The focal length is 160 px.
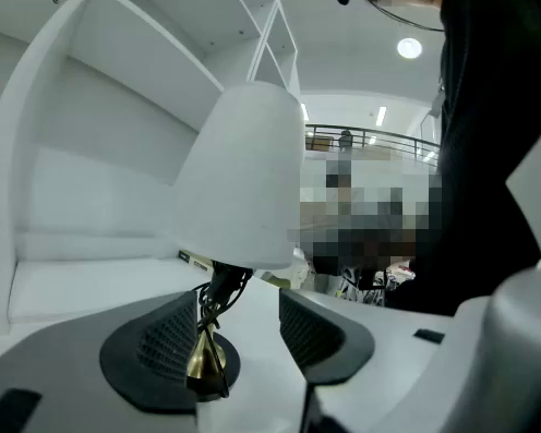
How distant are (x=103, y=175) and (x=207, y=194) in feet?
1.434

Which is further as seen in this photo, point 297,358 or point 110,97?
point 110,97

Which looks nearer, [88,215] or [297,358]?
[297,358]

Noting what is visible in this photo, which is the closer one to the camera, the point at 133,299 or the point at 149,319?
the point at 149,319

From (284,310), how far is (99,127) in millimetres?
544

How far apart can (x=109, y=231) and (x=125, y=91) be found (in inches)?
16.20

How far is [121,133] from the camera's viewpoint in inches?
12.31

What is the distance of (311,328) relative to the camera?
0.068m

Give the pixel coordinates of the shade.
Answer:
[242,180]

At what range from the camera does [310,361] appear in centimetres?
6.7

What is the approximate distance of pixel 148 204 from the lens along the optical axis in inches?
17.54

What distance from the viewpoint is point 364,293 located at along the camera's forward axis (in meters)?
2.537

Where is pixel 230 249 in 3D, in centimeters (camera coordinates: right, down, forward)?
(-2.8, 2.3, 11.2)

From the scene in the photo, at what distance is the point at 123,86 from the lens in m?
0.270

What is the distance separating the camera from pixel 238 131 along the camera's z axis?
4.86 inches

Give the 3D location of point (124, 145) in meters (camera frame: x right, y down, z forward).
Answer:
(-0.400, -0.206, 0.332)

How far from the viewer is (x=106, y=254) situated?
1.018 feet

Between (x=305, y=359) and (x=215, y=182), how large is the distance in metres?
0.125
